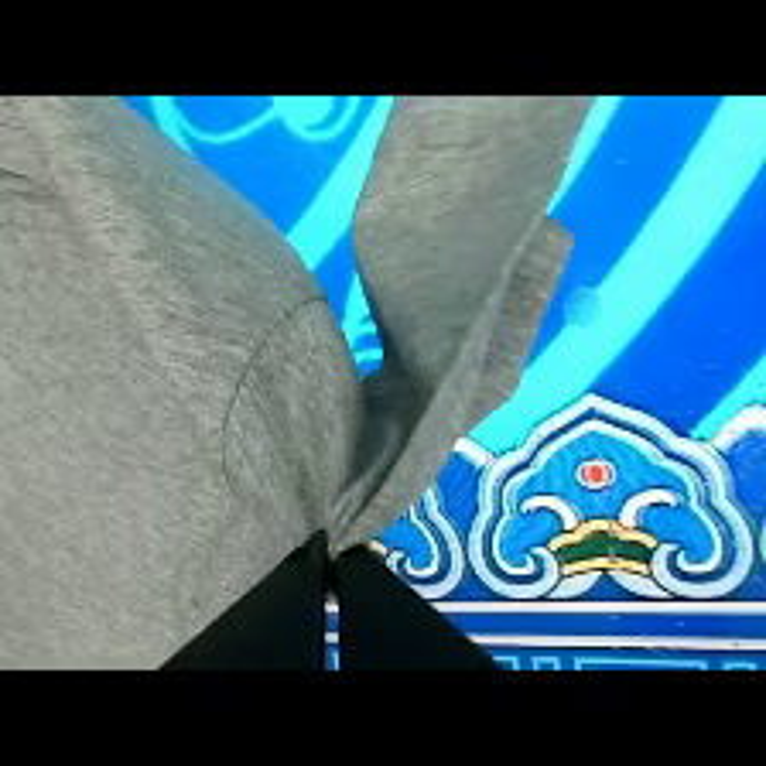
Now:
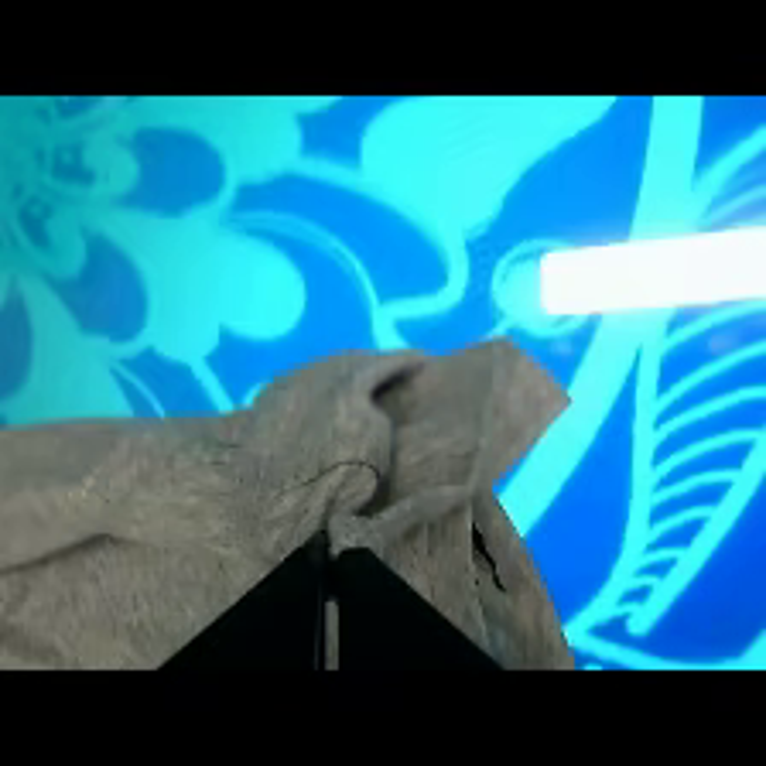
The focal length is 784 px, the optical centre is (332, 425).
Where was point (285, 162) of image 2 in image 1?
out of view
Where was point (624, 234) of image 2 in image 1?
out of view
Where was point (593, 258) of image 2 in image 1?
out of view
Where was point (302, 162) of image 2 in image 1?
out of view
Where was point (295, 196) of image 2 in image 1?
out of view
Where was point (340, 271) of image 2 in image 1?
out of view
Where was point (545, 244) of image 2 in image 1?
out of view
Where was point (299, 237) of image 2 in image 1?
out of view
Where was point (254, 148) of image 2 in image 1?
out of view
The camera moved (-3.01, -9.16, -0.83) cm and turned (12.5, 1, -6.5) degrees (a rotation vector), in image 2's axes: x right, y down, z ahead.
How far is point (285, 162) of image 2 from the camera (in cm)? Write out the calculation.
Match in image 1: out of view, so can't triangulate
Estimated depth ≈ 30.6 cm
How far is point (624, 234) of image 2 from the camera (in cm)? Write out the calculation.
Match in image 1: out of view, so can't triangulate
Estimated depth ≈ 26.8 cm
